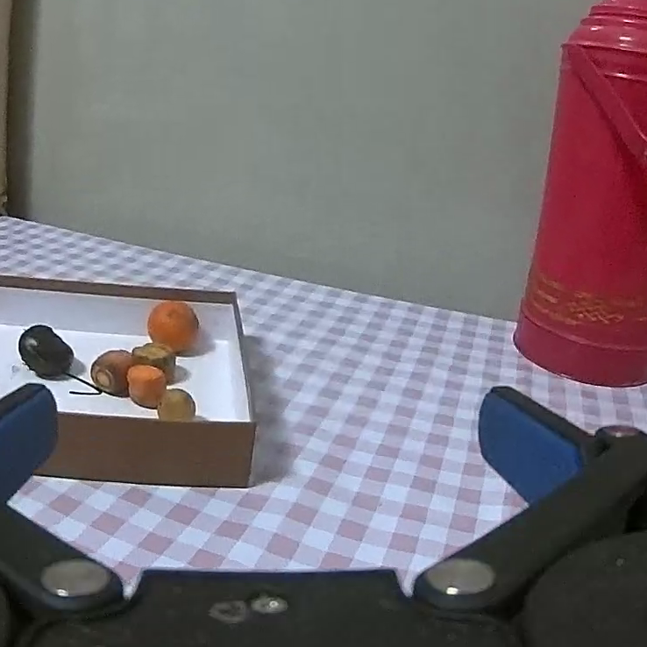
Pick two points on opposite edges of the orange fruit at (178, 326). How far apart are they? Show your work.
Physical size ≈ 4.2 cm
Edges: (150, 313), (197, 336)
Size in the image = √((197 - 150)² + (336 - 313)²) = 52 px
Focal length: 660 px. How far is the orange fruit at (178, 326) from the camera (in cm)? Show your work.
Depth = focal length × physical size / size in the image = 660 × 4.2 / 52 = 53.3 cm
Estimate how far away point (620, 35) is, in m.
0.470
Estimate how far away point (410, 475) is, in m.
0.386
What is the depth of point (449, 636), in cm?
4.9
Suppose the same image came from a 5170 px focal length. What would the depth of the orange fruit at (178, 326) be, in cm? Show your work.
Depth = focal length × physical size / size in the image = 5170 × 4.2 / 52 = 417.6 cm
